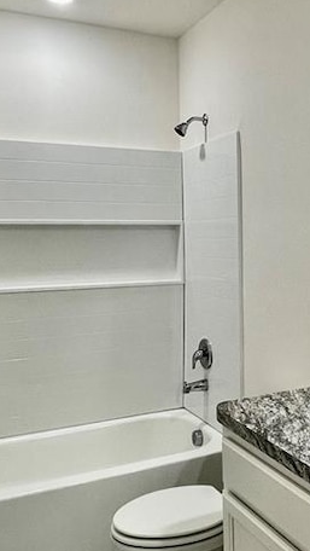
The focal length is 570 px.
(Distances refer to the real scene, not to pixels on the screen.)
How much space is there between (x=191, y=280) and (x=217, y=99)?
977mm

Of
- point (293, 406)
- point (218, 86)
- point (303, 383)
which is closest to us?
point (293, 406)

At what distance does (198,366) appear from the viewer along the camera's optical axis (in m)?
3.03

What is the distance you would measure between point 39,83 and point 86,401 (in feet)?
5.43

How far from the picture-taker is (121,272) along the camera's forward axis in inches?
125

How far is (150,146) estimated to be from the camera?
126 inches

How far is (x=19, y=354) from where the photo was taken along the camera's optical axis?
2.94 m

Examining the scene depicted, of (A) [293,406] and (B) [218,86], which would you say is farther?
(B) [218,86]

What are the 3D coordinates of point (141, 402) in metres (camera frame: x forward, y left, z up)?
(3.18, 0.06, -0.70)

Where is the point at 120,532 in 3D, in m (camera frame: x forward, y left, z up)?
(2.02, 0.11, -0.90)

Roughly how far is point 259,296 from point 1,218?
4.40 ft

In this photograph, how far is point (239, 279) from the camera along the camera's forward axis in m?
2.56

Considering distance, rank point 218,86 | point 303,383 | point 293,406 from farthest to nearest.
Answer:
point 218,86 → point 303,383 → point 293,406

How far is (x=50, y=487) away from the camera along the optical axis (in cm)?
244

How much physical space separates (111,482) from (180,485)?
32 cm

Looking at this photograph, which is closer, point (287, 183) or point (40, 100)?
point (287, 183)

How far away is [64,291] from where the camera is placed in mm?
3013

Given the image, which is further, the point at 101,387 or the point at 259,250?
the point at 101,387

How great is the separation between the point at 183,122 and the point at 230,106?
0.51m

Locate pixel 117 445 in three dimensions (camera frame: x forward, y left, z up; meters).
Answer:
(3.06, 0.18, -0.90)

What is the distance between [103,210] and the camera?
10.1 feet

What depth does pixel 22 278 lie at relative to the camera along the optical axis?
3.00m

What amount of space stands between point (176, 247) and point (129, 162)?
1.79 feet
